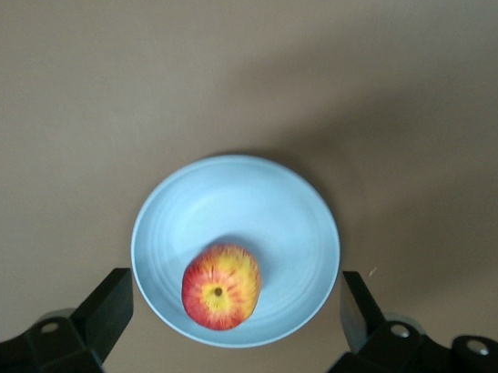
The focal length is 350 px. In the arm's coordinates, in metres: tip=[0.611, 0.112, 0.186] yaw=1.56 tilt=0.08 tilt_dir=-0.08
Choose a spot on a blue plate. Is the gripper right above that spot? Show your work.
Blue plate: pixel (249, 202)
Going straight down, the gripper lands at: (249, 191)
Offset right in the picture: about -0.001 m
Offset up in the picture: about -0.011 m
Picture right, in the arm's axes = (cos(yaw), sin(yaw)) = (cos(1.56), sin(1.56)) = (0.011, 1.000)
Picture up, in the arm's axes = (-sin(yaw), cos(yaw)) = (-1.000, 0.011)
Move = offset right * picture right + offset up * picture up = -0.001 * (0.011, 1.000) + (-0.011) * (-1.000, 0.011) = (0.011, -0.001) m
New position = tip + move = (0.611, 0.112) + (0.011, -0.001) = (0.622, 0.111) m
Length of the move = sqrt(0.011^2 + (-0.001)^2) = 0.011 m
Lined up (within 0.02 m)? 0.011 < 0.02, so yes
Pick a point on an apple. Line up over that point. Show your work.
Apple: pixel (221, 281)
Going straight down, the gripper lands at: (249, 191)
Offset right in the picture: about -0.025 m
Offset up in the picture: about -0.067 m
Picture right, in the arm's axes = (cos(yaw), sin(yaw)) = (cos(1.56), sin(1.56)) = (0.011, 1.000)
Picture up, in the arm's axes = (-sin(yaw), cos(yaw)) = (-1.000, 0.011)
Move = offset right * picture right + offset up * picture up = -0.025 * (0.011, 1.000) + (-0.067) * (-1.000, 0.011) = (0.067, -0.026) m
New position = tip + move = (0.611, 0.112) + (0.067, -0.026) = (0.678, 0.086) m
Length of the move = sqrt(0.067^2 + (-0.026)^2) = 0.072 m
Lined up before the move (within 0.02 m)? 0.072 >= 0.02, so no
